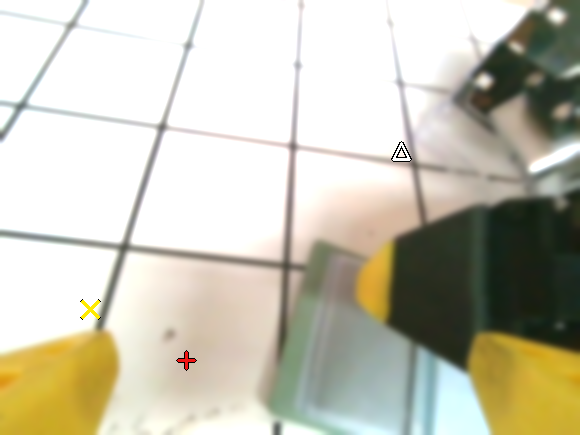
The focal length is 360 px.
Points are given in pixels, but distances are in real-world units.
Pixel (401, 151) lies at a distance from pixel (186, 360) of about 22 cm.
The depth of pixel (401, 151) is 30 cm.
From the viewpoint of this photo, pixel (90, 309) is 20 cm away.
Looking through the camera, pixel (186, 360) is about 19 cm away.
